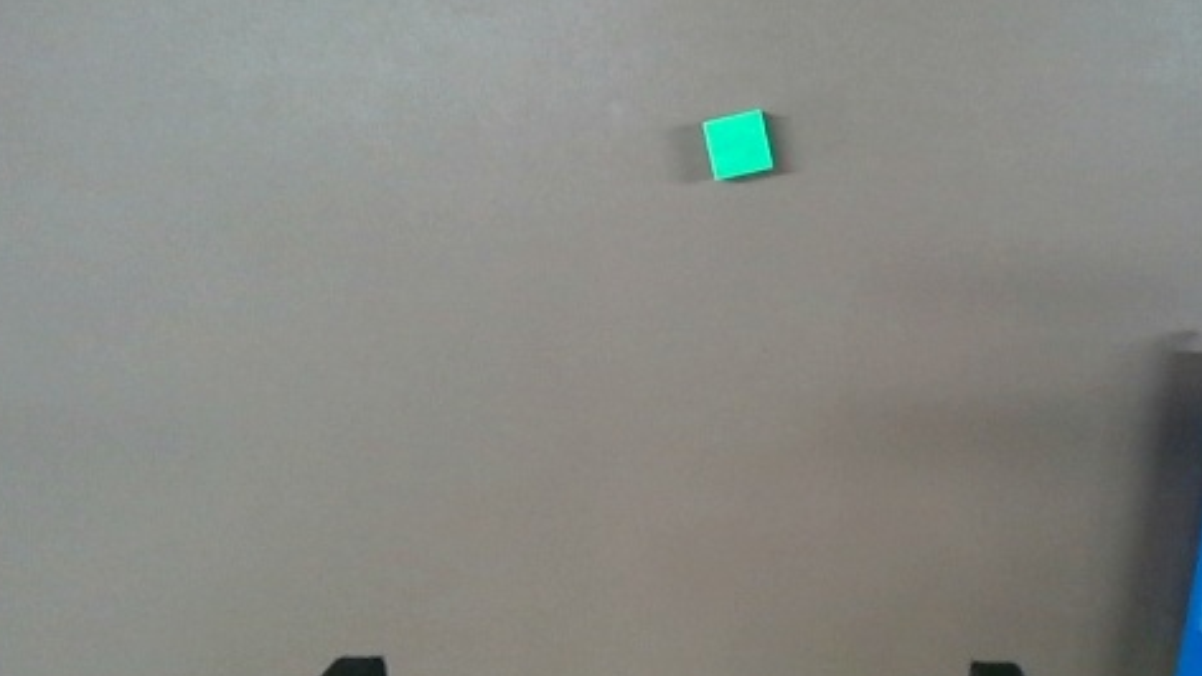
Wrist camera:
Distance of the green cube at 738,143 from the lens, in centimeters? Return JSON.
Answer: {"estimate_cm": 57.7}
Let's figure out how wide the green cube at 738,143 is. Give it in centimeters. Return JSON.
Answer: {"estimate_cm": 3.7}
